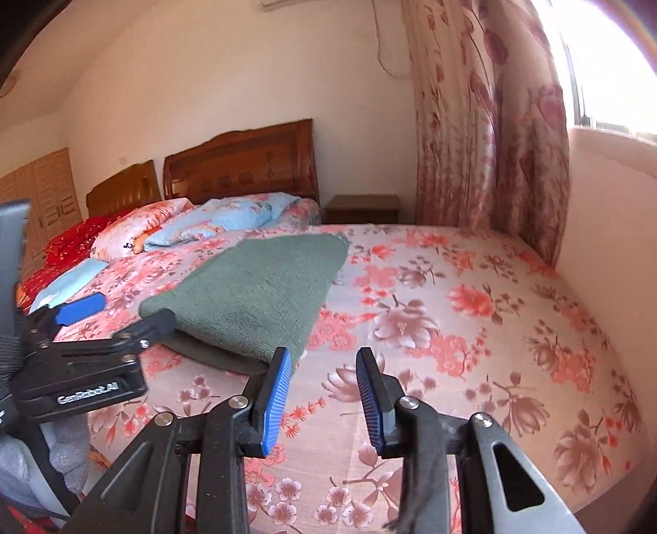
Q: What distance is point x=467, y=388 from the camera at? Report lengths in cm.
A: about 19.9 cm
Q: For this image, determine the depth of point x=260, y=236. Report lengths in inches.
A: about 23.3 in
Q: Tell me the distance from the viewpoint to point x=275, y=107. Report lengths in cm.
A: about 152.4 cm
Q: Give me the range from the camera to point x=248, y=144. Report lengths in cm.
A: about 165.5 cm
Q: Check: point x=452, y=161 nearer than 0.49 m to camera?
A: no
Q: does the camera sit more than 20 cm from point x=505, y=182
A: yes
